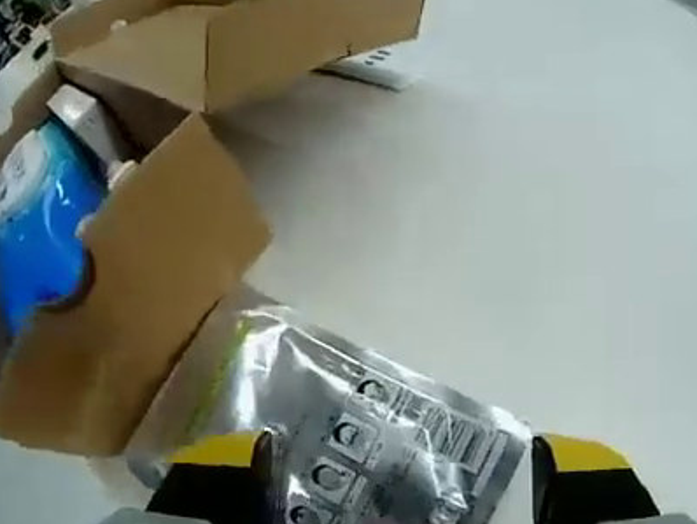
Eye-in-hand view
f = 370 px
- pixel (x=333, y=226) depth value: 8 inches
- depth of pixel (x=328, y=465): 6 inches
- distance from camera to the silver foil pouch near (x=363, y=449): 6 inches
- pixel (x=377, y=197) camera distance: 8 inches
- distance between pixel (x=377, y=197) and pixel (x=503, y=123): 4 inches
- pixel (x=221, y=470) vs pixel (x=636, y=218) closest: pixel (x=221, y=470)
